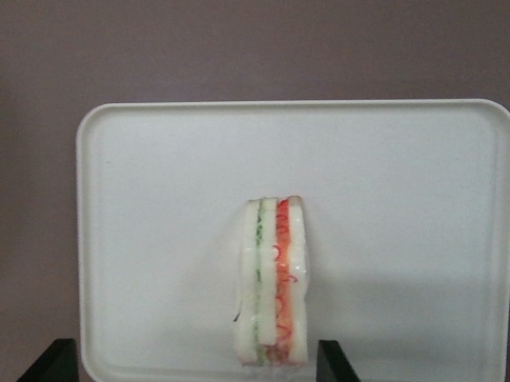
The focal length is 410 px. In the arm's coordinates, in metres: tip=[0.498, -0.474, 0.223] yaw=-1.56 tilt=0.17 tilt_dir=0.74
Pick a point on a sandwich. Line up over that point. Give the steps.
Sandwich: at (271, 281)
Where the gripper would land: (238, 274)
Offset right in the image ≈ 0.026 m
Offset up in the image ≈ -0.003 m
Image right, in the arm's axes = (cos(yaw), sin(yaw)) = (cos(-1.56), sin(-1.56)) = (0.011, -1.000)
Image up, in the arm's axes = (-sin(yaw), cos(yaw)) = (1.000, 0.011)
Move = offset right × image right + offset up × image up = 0.026 × (0.011, -1.000) + (-0.003) × (1.000, 0.011) = (-0.003, -0.026) m
New position = tip + move = (0.498, -0.474) + (-0.003, -0.026) = (0.495, -0.500) m
Length of the move = √((-0.003)² + (-0.026)²) = 0.026 m
Lined up to begin with (within 0.02 m)? 0.026 ≥ 0.02, so no
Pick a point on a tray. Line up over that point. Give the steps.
Tray: at (396, 189)
Where the gripper would land: (238, 274)
Offset right in the image ≈ 0.134 m
Offset up in the image ≈ 0.065 m
Image right, in the arm's axes = (cos(yaw), sin(yaw)) = (cos(-1.56), sin(-1.56)) = (0.011, -1.000)
Image up, in the arm's axes = (-sin(yaw), cos(yaw)) = (1.000, 0.011)
Move = offset right × image right + offset up × image up = 0.134 × (0.011, -1.000) + 0.065 × (1.000, 0.011) = (0.066, -0.133) m
New position = tip + move = (0.498, -0.474) + (0.066, -0.133) = (0.564, -0.607) m
Length of the move = √(0.066² + (-0.133)²) = 0.148 m
Lined up to begin with (within 0.02 m)? 0.148 ≥ 0.02, so no
